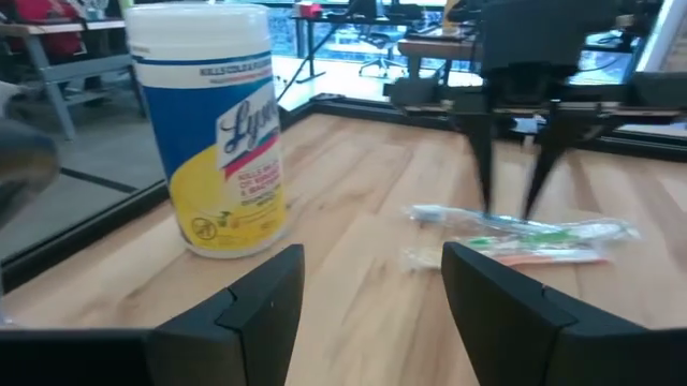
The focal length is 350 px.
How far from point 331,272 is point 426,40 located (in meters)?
1.812

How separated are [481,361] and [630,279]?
1.054ft

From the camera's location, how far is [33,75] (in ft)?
9.776

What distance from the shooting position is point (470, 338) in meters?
0.089

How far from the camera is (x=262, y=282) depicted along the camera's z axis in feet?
0.250

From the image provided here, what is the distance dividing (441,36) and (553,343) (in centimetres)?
209.8

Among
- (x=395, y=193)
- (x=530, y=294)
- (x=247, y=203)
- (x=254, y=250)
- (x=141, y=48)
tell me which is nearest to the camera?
(x=530, y=294)

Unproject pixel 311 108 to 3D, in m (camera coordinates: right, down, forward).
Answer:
(-0.072, -0.185, 0.734)

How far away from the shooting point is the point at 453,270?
0.321 ft

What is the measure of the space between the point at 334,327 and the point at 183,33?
236mm

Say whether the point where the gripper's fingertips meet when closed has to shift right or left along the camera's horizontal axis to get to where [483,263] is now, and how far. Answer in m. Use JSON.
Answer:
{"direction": "right", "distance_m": 0.025}

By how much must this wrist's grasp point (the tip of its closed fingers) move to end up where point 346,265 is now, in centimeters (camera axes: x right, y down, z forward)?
(-1.0, 4.6, 21.6)

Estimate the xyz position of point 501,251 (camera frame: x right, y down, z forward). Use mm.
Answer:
(155, 55, 343)

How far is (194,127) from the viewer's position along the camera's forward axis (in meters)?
0.262

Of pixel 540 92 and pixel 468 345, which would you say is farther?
pixel 540 92

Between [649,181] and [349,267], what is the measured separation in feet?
1.478

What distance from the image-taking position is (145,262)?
32.7 centimetres

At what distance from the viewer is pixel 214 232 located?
311mm

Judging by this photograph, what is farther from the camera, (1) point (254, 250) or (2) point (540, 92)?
(1) point (254, 250)

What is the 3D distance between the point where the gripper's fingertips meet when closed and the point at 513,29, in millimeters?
145

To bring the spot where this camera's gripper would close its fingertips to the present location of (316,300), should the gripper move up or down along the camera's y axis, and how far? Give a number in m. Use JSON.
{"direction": "down", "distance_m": 0.068}

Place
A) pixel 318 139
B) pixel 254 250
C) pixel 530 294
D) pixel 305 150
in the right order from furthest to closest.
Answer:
1. pixel 318 139
2. pixel 305 150
3. pixel 254 250
4. pixel 530 294

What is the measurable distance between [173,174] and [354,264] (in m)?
0.178

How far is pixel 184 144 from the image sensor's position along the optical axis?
0.889ft

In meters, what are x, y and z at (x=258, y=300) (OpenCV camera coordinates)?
(-0.017, 0.020, 0.067)

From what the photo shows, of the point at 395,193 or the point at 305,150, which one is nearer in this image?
the point at 395,193

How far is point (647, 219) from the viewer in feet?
1.296
